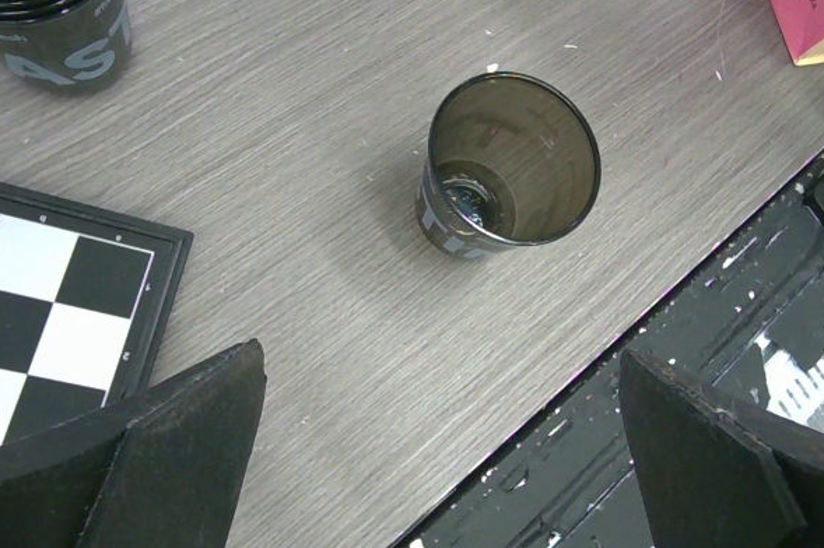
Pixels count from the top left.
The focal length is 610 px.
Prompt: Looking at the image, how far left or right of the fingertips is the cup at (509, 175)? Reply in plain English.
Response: The left/right gap between the gripper fingers and the cup at (509, 175) measures 38 millimetres to the right.

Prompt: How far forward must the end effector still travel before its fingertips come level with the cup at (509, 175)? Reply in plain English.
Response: Along the tool axis, the cup at (509, 175) sits beyond the tool tip by 197 millimetres.

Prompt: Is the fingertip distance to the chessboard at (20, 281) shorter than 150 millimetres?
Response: Nope

